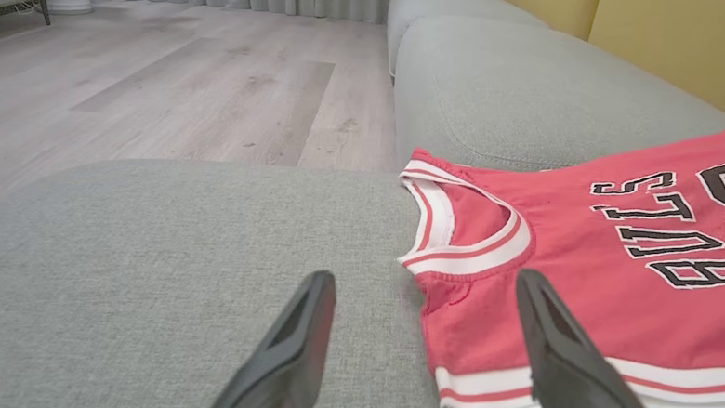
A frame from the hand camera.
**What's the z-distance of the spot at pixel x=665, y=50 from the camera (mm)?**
Estimated at 1025 millimetres.

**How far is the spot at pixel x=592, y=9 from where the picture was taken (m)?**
Somewhere near 1.457 metres.

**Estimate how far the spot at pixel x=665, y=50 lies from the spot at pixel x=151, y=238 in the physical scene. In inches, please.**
They're about 46.9 inches apart.

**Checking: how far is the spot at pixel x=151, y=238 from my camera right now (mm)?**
Somewhere near 279 millimetres.

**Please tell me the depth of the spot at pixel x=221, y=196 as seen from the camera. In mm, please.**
The spot at pixel x=221, y=196 sits about 333 millimetres away.

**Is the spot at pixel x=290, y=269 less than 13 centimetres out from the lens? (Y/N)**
N.

